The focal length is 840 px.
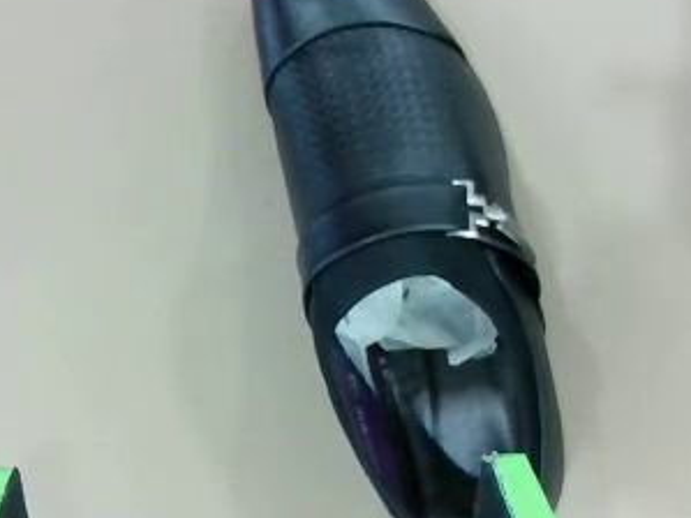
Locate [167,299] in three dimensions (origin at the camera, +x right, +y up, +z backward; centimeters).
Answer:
(-8.3, -1.9, -38.9)

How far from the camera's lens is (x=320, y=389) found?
377 millimetres

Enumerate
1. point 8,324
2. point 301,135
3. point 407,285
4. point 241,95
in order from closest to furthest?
point 407,285
point 301,135
point 241,95
point 8,324

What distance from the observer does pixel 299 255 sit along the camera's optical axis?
0.309 metres

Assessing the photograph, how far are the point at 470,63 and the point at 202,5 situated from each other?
128mm

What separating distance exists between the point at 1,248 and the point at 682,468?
0.347 meters

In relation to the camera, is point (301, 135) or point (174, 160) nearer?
point (301, 135)

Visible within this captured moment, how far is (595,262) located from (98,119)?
0.791 feet

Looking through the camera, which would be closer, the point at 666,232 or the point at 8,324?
the point at 666,232

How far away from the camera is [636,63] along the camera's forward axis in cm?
34.3

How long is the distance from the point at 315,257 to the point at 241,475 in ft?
0.471

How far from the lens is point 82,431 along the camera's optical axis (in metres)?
0.402

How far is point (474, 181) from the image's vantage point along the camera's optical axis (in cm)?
29.7

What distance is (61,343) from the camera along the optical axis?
0.402m

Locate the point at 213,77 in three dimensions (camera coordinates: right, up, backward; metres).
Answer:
(-0.060, 0.084, -0.380)

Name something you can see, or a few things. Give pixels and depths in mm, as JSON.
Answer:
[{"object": "table", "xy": [12, 181], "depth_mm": 403}]

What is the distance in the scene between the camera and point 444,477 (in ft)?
0.953

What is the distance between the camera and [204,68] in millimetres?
380
